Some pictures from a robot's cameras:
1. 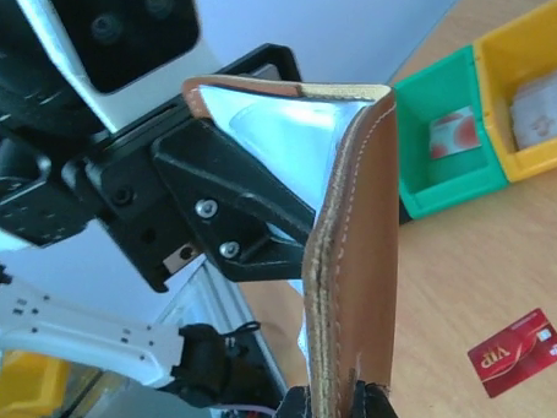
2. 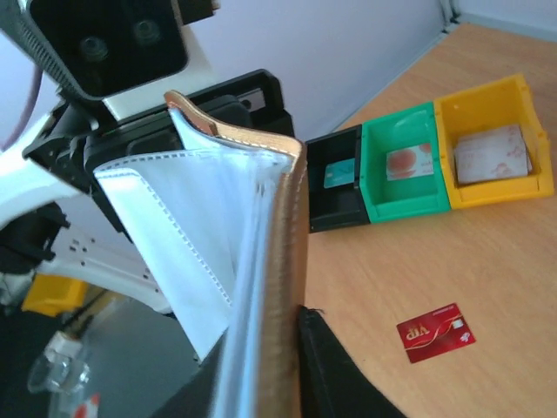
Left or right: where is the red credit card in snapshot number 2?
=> right
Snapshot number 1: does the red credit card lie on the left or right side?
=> right
